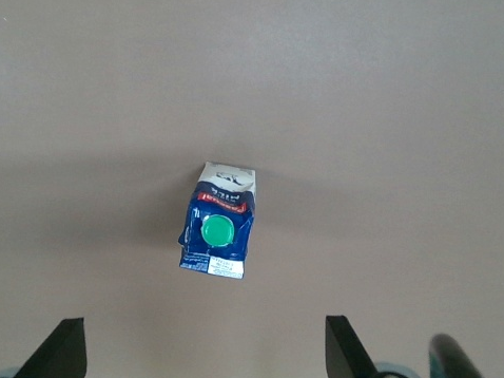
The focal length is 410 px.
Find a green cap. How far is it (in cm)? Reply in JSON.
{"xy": [216, 226], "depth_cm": 42.2}
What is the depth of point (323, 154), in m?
0.611
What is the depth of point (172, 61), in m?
0.588
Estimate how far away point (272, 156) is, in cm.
61.3
